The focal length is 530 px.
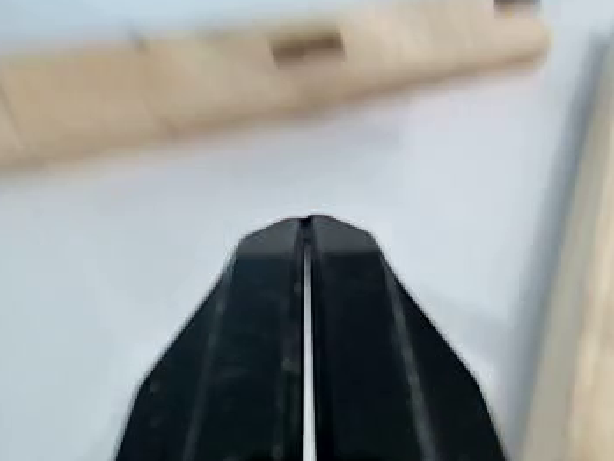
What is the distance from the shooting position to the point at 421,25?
24.1 centimetres

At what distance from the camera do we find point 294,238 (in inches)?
3.34

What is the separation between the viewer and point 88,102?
0.180m

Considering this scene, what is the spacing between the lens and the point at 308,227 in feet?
0.298

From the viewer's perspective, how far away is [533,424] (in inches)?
4.93

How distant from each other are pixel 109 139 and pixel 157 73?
0.108 feet

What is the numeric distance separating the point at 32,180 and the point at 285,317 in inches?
5.93

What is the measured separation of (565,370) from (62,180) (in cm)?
16.5

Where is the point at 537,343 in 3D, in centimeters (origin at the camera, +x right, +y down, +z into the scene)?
(6.3, 3.1, 15.0)

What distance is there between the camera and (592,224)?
15.6cm

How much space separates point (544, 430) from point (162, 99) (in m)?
0.153

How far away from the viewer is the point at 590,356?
0.123 meters

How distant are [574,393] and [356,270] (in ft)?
0.233

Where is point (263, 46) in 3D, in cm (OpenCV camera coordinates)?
(-1.8, -7.4, 21.3)

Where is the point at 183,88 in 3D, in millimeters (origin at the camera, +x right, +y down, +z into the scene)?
(-45, -52, 192)

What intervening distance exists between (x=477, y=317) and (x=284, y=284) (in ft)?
0.316

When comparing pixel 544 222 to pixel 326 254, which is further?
pixel 544 222

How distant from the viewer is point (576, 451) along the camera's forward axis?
0.356 feet

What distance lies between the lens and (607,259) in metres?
0.144
